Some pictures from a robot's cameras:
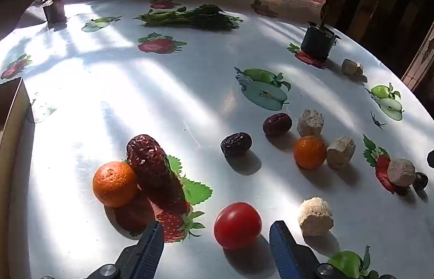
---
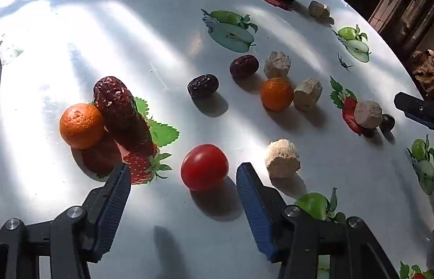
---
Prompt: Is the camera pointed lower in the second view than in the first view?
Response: Yes.

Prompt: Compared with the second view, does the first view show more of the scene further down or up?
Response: Up.

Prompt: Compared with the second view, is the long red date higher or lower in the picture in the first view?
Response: Lower.

